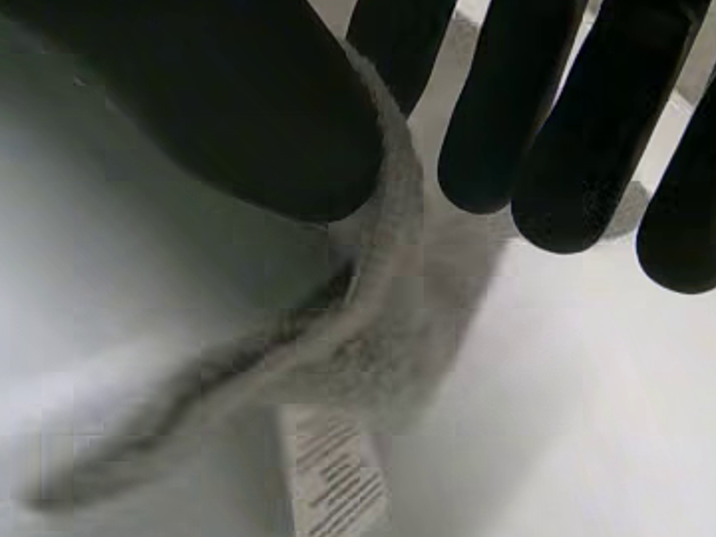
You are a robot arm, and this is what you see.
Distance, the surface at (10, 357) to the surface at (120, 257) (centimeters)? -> 4.6 cm.
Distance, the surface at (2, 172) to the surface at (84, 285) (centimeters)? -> 4.4 cm.
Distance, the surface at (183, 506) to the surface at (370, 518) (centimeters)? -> 5.0 cm.
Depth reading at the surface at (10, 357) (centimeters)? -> 19.9 cm.
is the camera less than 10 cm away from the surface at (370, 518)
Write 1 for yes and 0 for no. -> 0
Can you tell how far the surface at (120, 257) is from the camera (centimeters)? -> 23.4 cm.
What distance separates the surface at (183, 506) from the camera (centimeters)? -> 19.1 cm.
